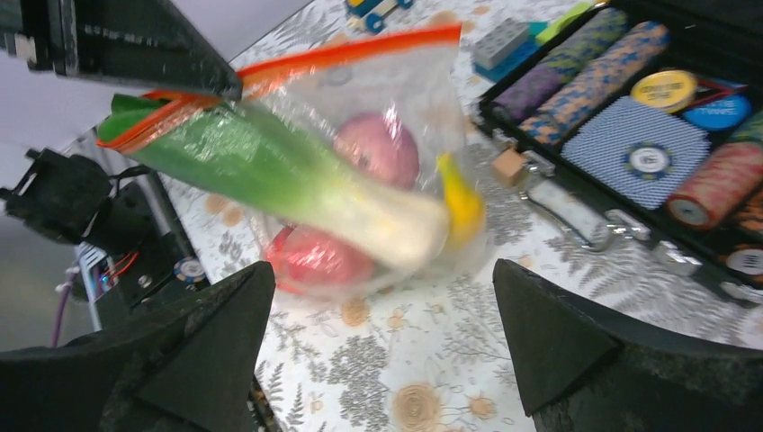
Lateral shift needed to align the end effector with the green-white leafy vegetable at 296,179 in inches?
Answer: Left 2.2 inches.
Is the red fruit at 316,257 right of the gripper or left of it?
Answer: Left.
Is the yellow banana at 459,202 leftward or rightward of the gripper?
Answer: Right.
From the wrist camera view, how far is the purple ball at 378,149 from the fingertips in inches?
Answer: 5.5 inches.
